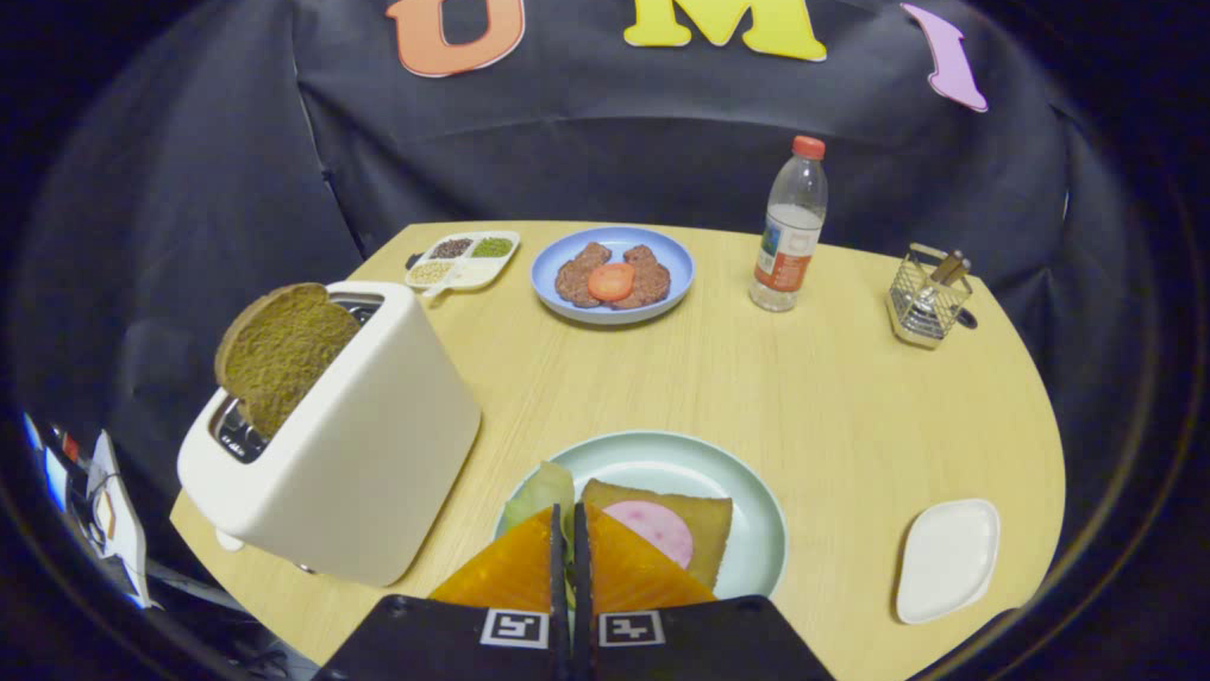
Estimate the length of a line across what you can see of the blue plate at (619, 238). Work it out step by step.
Physical size ≈ 21.5 cm
Edges: (531, 275), (694, 275)
Apparent size = 694 - 531 = 163 px
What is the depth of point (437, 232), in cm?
68.6
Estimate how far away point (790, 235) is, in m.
0.354
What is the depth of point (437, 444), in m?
0.265
